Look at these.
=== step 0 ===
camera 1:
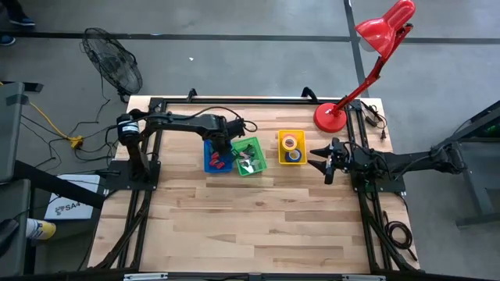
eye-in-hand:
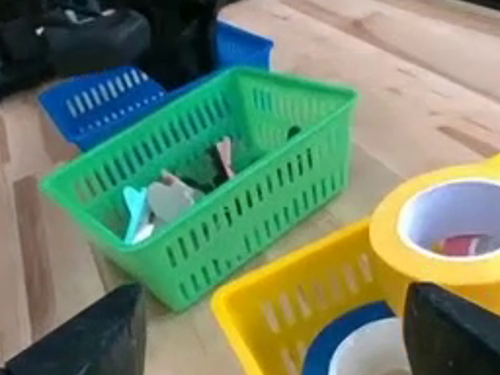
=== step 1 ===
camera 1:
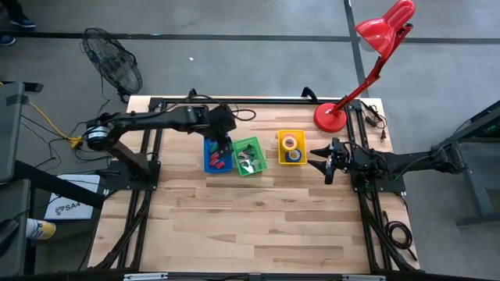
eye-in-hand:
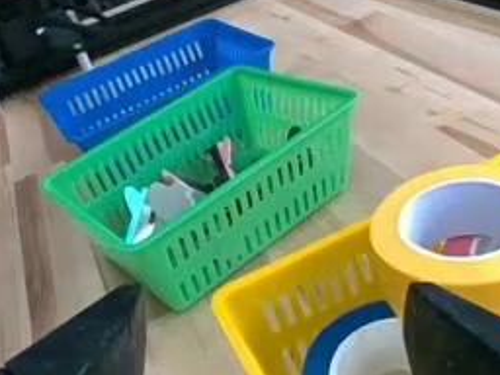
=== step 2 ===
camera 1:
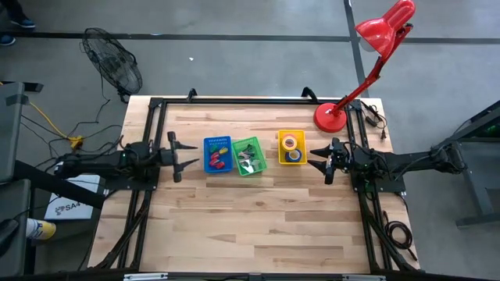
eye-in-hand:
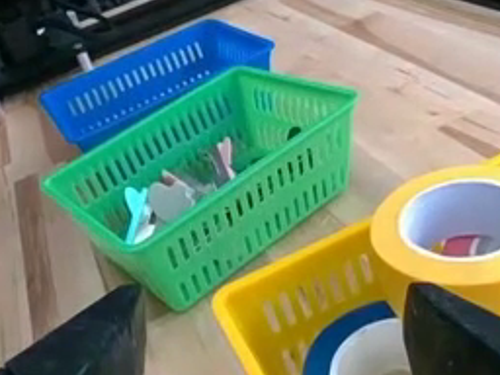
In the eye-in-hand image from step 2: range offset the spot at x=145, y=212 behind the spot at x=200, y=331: 5.1 cm
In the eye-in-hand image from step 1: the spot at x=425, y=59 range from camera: 48.1 cm
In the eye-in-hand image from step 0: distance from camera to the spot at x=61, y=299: 35.5 cm
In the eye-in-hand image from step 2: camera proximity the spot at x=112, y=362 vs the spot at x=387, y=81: The spot at x=112, y=362
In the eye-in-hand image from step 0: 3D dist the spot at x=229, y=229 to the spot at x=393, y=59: 25.5 cm
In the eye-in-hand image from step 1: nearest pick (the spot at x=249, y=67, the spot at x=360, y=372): The spot at x=360, y=372
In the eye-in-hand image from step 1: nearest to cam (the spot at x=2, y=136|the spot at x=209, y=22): The spot at x=209, y=22
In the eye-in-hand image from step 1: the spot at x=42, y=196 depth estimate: 46.8 cm
